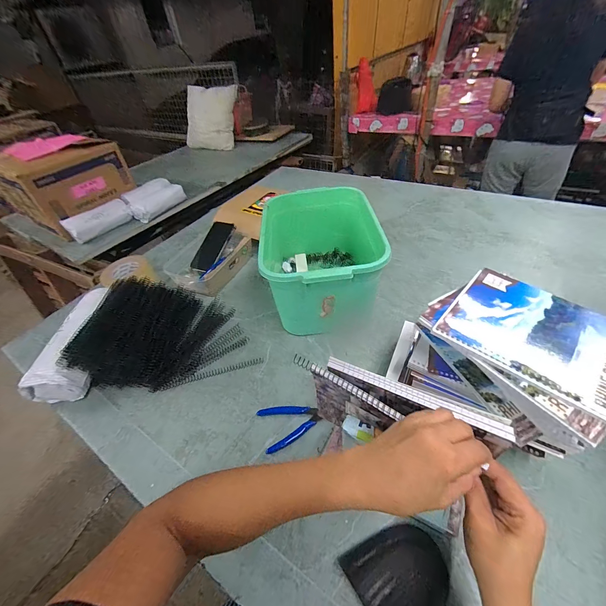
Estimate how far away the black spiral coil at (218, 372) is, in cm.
56.8
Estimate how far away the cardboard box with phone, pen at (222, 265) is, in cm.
78.3
